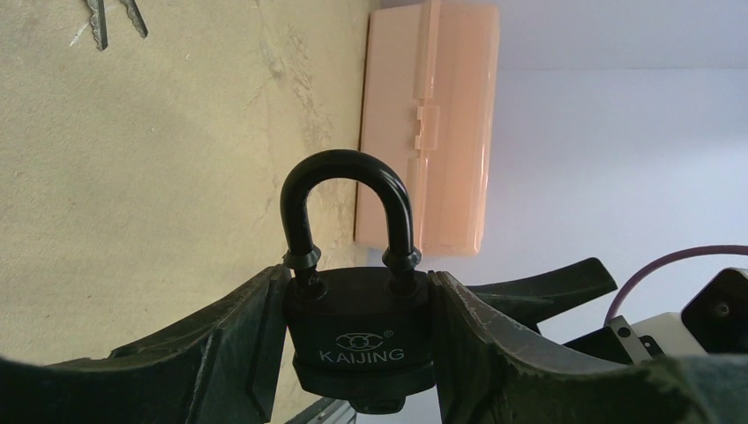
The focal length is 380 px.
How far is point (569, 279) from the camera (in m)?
0.217
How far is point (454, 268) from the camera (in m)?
0.796
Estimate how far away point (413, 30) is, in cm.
60.5
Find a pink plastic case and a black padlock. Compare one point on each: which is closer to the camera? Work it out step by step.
Pink plastic case: pixel (432, 56), depth ≈ 59.7 cm
Black padlock: pixel (356, 309), depth ≈ 12.5 cm
Compare the depths: 12.5 < 59.7
Answer: black padlock
